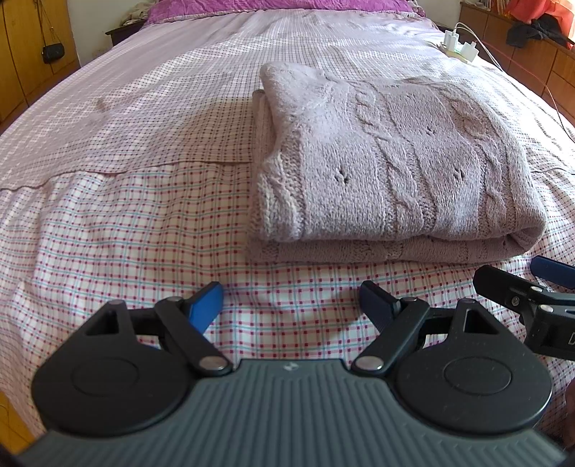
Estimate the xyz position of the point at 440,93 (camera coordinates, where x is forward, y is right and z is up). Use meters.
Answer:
(0.190, 0.132, 0.113)

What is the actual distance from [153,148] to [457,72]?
63.2cm

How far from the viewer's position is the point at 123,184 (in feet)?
0.62

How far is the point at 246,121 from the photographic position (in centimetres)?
25.0

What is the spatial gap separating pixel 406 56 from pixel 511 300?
565mm

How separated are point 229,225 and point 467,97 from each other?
0.23 meters

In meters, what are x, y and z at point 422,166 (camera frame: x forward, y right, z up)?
(0.141, 0.077, 0.032)

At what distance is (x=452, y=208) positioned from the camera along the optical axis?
0.13 metres

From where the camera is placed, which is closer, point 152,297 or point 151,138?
point 152,297

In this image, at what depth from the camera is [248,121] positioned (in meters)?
0.25

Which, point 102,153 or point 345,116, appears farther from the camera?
point 102,153

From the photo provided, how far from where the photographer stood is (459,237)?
0.14 meters

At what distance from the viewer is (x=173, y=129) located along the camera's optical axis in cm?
23.8

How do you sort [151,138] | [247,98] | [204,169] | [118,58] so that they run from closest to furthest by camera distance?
[204,169]
[151,138]
[247,98]
[118,58]

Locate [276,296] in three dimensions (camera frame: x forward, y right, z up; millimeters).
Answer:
(147, -8, -43)

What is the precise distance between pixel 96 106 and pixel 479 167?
494 millimetres

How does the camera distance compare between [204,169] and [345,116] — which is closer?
[345,116]

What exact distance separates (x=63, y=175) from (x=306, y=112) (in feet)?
0.81

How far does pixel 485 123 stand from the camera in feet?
0.53

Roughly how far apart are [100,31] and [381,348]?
282.7cm

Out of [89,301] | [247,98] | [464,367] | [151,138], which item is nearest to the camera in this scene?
[464,367]

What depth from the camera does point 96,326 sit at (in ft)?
0.22

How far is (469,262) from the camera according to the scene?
0.16 metres
